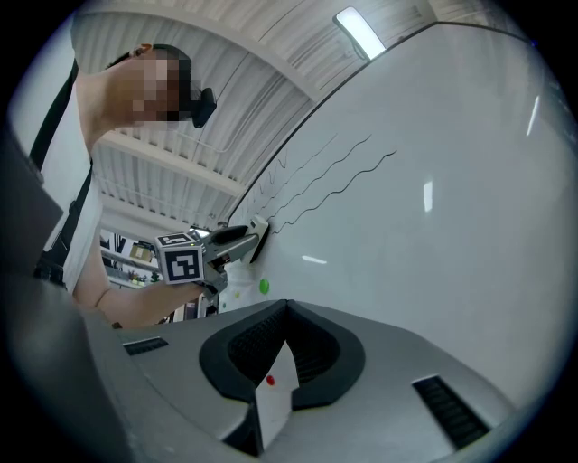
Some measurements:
Which is further off, the surface at (x=269, y=127) or the surface at (x=256, y=150)? Answer: The surface at (x=256, y=150) sits farther back.
Order the surface at (x=181, y=218) and the surface at (x=248, y=155) by distance to the camera: which is closest? Answer: I'd say the surface at (x=248, y=155).
How far is the surface at (x=257, y=148) from me, looking through this camera? Answer: I'd say 1.37 m.
What depth would a depth sensor at the camera report for the surface at (x=183, y=127)? Answer: Maybe 1.00 m.
What is the depth value of the surface at (x=237, y=155)? Answer: Depth: 1.42 m.
Give an estimate of the distance between the surface at (x=269, y=127) and the surface at (x=181, y=218). Answer: Around 2.36 m, point to point.
What is the true 3D distance from the surface at (x=248, y=155) to the surface at (x=237, y=155)? Answer: Approximately 0.13 m.
